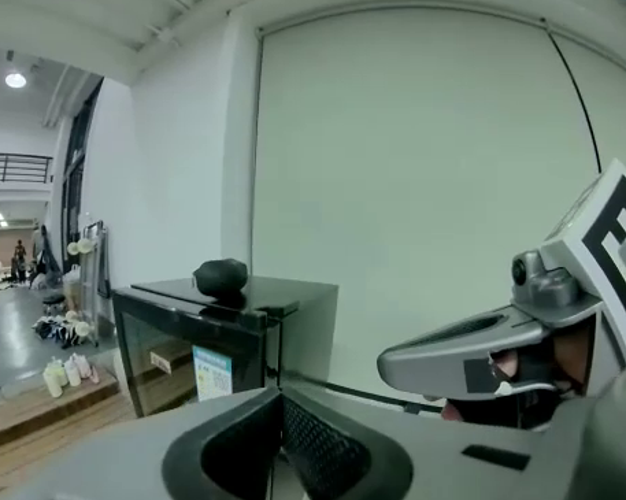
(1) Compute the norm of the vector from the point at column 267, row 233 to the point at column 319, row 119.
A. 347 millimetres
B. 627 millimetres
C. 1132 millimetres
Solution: B
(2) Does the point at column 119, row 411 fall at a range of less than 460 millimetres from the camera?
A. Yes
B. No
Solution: B
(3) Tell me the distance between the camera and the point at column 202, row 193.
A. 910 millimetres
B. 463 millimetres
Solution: A
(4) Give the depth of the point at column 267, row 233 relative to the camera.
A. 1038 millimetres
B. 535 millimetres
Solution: A
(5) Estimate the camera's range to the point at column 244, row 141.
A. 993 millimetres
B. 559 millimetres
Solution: A
